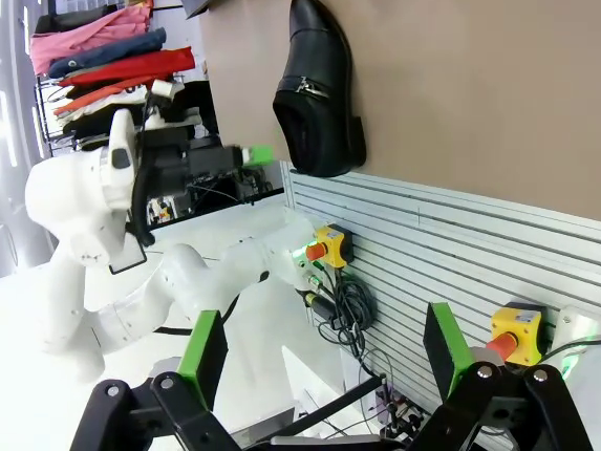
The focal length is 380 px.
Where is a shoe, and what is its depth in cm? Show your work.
Pixel: (322, 130)
Endpoints: (277, 91), (350, 79)
Apparent span = √((350 - 277)² + (91 - 79)²) = 74 px
True span ≈ 10.2 cm
Distance = focal length · true span / apparent span = 380 · 10.2 / 74 = 52.4 cm
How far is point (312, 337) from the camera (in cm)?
132.4
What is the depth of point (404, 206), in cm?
69.8
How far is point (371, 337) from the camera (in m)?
0.935
